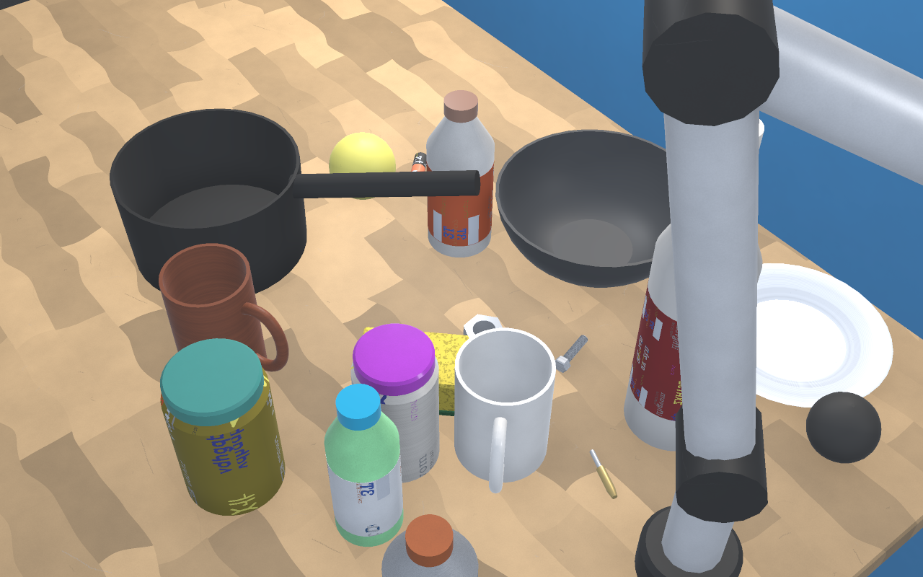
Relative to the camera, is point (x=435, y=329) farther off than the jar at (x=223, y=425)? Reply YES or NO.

YES

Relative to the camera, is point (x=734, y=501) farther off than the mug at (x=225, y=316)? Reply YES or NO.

NO

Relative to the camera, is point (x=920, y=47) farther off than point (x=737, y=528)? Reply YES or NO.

YES

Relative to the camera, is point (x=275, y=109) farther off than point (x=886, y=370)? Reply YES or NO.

YES

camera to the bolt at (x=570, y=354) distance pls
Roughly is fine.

36 inches

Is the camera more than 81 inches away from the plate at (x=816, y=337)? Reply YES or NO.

NO

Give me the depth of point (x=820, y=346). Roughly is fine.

37 inches

